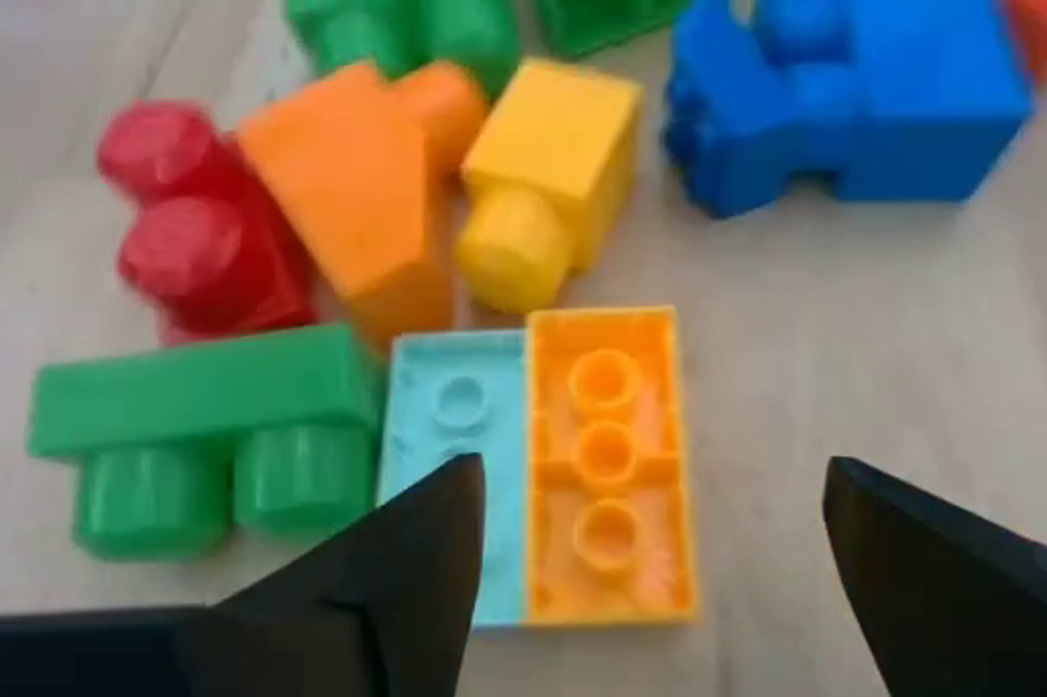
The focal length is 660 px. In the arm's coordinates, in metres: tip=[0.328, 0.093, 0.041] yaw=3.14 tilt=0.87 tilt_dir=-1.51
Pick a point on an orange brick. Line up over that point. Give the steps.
Orange brick: pixel (605, 459)
Where the gripper would land: (663, 520)
Error right in the picture ~ -0.012 m
Error up in the picture ~ 0.013 m
Picture right, in the arm's axes = (cos(yaw), sin(yaw)) = (cos(3.14), sin(3.14)) = (-1.000, 0.002)
Picture up, in the arm's axes = (-sin(yaw), cos(yaw)) = (-0.002, -1.000)
Move = error right * picture right + error up * picture up = -0.012 * (-1.000, 0.002) + 0.013 * (-0.002, -1.000) = (0.012, -0.013) m
New position = tip + move = (0.328, 0.093) + (0.012, -0.013) = (0.340, 0.080) m
Distance to move = sqrt(0.012**2 + (-0.013)**2) = 0.018 m
Lined up before moving (within 0.02 m)? 0.018 < 0.02, so yes
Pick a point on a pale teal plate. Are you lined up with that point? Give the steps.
Pale teal plate: pixel (459, 402)
Where the gripper would land: (663, 520)
Error right in the picture ~ -0.045 m
Error up in the picture ~ 0.029 m
Picture right, in the arm's axes = (cos(yaw), sin(yaw)) = (cos(3.14), sin(3.14)) = (-1.000, 0.002)
Picture up, in the arm's axes = (-sin(yaw), cos(yaw)) = (-0.002, -1.000)
Move = error right * picture right + error up * picture up = -0.045 * (-1.000, 0.002) + 0.029 * (-0.002, -1.000) = (0.045, -0.029) m
New position = tip + move = (0.328, 0.093) + (0.045, -0.029) = (0.373, 0.064) m
Distance to move = sqrt(0.045**2 + (-0.029)**2) = 0.054 m
Lined up (within 0.02 m)? 0.054 >= 0.02, so no
